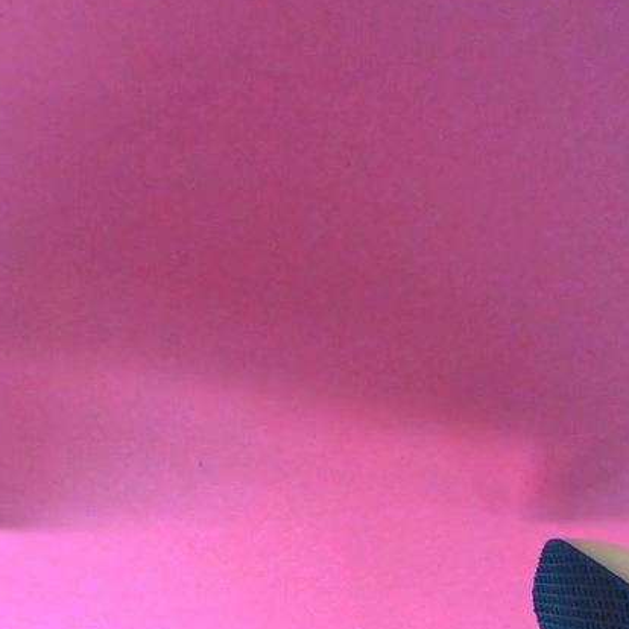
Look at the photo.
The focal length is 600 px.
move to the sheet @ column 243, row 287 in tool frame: 0.1 cm left; 4.2 cm up; 1.7 cm forward
